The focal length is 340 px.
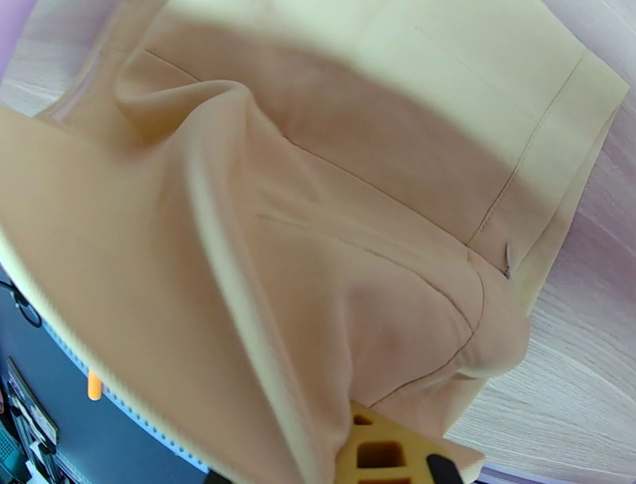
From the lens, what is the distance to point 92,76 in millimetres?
202

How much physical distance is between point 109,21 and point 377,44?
0.813ft

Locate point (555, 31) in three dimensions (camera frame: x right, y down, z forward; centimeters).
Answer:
(15.0, -14.6, 14.0)

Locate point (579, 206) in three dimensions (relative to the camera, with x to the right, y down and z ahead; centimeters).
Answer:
(15.6, -2.8, 16.2)

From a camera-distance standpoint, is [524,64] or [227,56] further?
[227,56]

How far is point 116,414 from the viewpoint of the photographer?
26.6cm

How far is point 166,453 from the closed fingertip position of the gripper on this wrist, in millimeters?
288

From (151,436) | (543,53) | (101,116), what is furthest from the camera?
(151,436)

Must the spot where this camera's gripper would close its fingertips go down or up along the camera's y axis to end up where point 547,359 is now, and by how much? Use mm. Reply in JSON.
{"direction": "down", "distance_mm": 25}

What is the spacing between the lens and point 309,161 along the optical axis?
181 mm

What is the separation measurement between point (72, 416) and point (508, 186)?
53.9 centimetres

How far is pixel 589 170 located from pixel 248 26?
238 millimetres

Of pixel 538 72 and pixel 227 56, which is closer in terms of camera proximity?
pixel 538 72

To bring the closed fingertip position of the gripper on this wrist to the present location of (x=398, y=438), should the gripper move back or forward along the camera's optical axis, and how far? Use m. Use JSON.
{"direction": "back", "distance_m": 0.022}

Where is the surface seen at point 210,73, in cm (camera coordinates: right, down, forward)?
(-7.6, -11.3, 18.1)

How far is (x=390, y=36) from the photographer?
164mm

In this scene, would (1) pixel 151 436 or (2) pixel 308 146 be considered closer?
(2) pixel 308 146

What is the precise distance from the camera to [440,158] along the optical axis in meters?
0.174

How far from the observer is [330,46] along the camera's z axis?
0.560 ft

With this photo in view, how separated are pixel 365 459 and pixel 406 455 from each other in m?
0.013

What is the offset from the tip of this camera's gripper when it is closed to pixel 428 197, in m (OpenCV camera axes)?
(0.052, -0.078, 0.089)

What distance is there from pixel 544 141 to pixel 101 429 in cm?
51.1

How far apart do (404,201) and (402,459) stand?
14.2cm

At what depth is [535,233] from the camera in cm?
17.1

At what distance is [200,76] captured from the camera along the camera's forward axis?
181 millimetres

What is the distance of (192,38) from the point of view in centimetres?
18.0

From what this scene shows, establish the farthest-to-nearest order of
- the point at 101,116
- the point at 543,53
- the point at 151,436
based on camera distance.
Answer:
the point at 151,436 → the point at 101,116 → the point at 543,53
